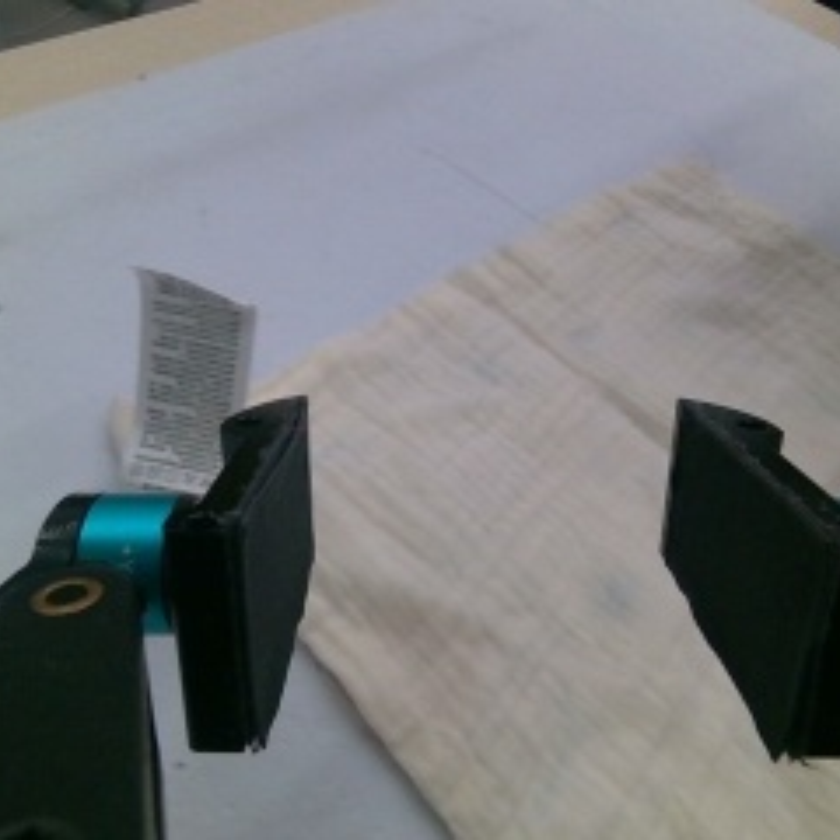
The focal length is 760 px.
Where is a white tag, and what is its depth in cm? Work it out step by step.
Position in the image: (187, 376)
Endpoints: (139, 379), (247, 385)
Size in the image = √((247 - 139)² + (385 - 379)²) = 108 px
Physical size ≈ 2.9 cm
Depth = focal length × physical size / size in the image = 760 × 2.9 / 108 = 20.4 cm
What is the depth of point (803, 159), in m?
0.40
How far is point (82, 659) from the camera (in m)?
0.06
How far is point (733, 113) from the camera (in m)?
0.41
